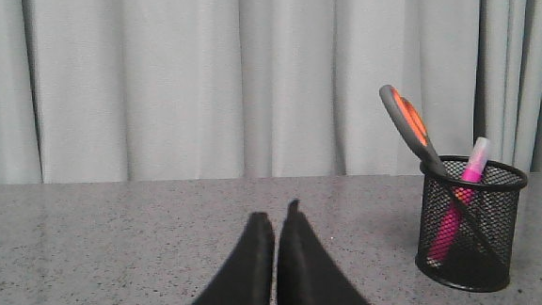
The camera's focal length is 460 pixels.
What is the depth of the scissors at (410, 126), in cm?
40.3
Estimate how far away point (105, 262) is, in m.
0.421
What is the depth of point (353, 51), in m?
0.667
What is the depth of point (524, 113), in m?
0.763
